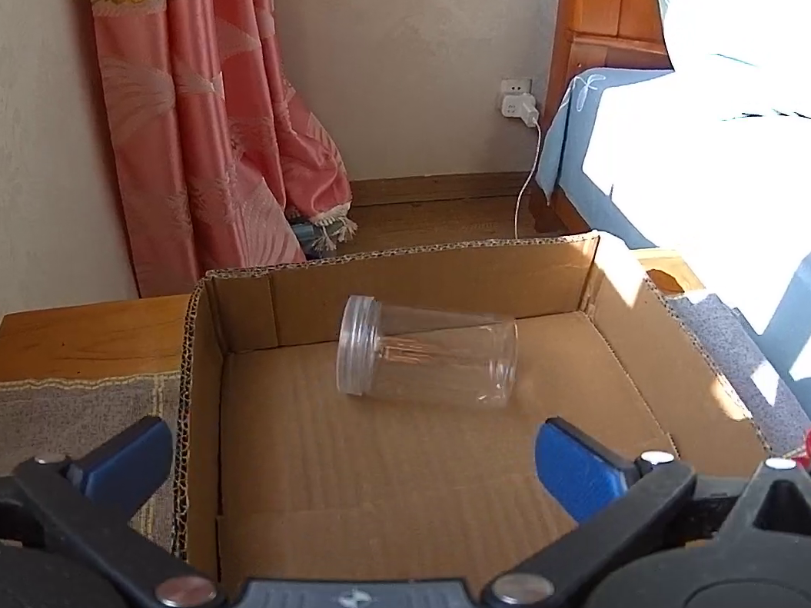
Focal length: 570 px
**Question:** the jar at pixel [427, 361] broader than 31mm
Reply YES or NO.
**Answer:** YES

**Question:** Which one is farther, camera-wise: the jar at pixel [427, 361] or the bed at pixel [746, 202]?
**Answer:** The bed

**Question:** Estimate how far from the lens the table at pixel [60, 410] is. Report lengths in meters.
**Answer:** 0.312m

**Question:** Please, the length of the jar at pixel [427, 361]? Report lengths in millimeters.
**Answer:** 100mm

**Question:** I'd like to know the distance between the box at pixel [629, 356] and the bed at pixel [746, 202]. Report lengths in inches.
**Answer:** 24.7in

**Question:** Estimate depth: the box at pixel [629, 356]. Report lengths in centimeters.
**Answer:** 32.1cm

